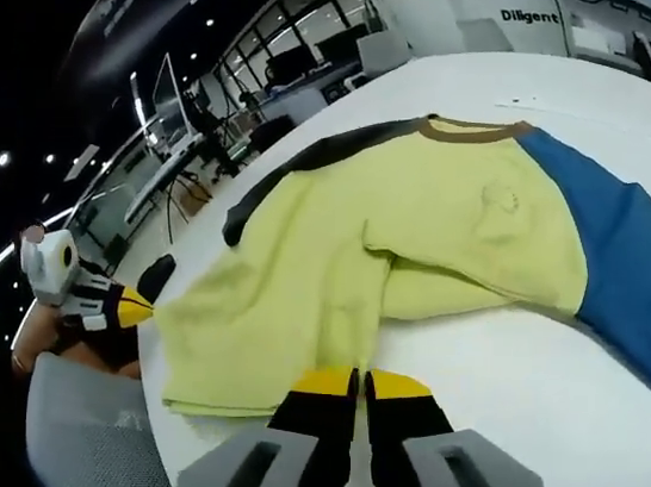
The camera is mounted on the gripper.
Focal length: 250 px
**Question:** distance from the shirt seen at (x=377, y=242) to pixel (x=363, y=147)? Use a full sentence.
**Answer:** The actual distance between the shirt seen at (x=377, y=242) and pixel (x=363, y=147) is close to 173 millimetres.

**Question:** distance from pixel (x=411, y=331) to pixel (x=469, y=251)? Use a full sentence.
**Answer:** The actual distance between pixel (x=411, y=331) and pixel (x=469, y=251) is close to 59 millimetres.

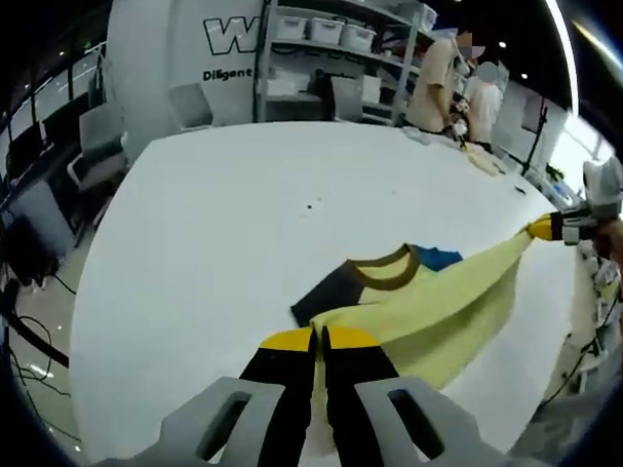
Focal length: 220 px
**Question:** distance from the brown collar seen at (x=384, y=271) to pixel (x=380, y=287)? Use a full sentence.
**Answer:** The actual distance between the brown collar seen at (x=384, y=271) and pixel (x=380, y=287) is close to 33 millimetres.

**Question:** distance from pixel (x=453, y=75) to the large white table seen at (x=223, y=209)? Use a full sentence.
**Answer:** The actual distance between pixel (x=453, y=75) and the large white table seen at (x=223, y=209) is close to 1580 millimetres.

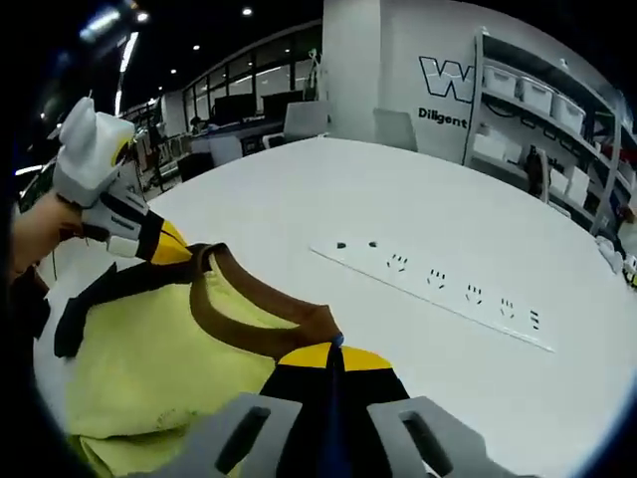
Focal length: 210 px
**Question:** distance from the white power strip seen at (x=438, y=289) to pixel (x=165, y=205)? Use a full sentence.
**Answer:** The actual distance between the white power strip seen at (x=438, y=289) and pixel (x=165, y=205) is close to 486 millimetres.

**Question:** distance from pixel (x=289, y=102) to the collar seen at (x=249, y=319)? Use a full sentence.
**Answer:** The actual distance between pixel (x=289, y=102) and the collar seen at (x=249, y=319) is close to 3217 millimetres.

